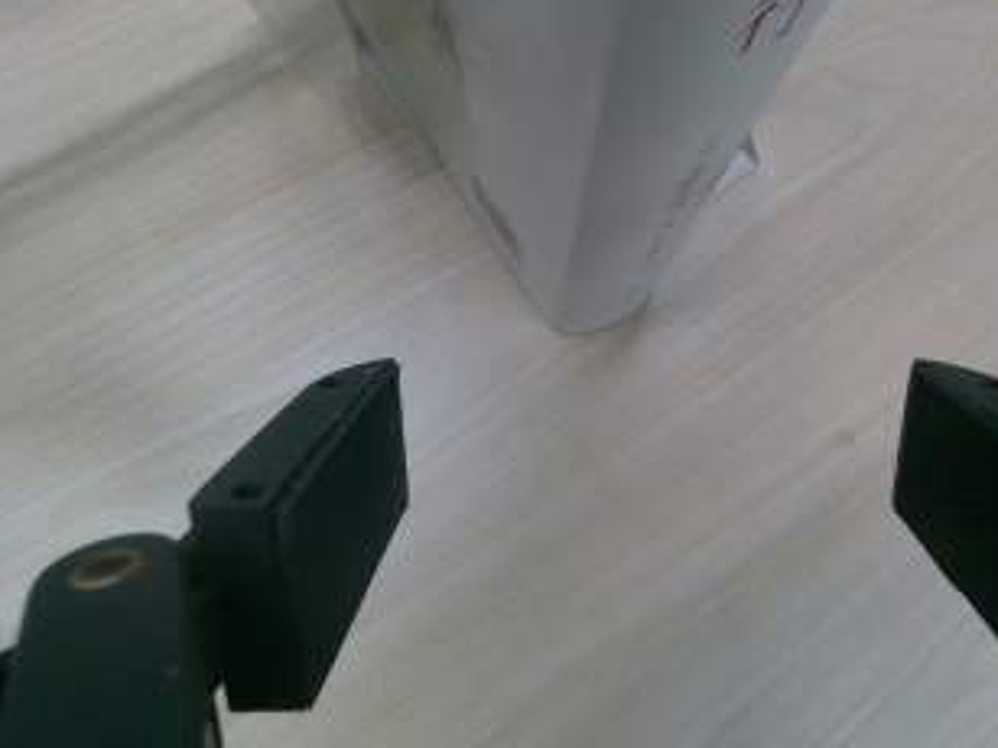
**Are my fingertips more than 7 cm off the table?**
Yes

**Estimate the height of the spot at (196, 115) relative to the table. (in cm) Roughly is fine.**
0 cm

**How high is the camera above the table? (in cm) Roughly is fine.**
22 cm

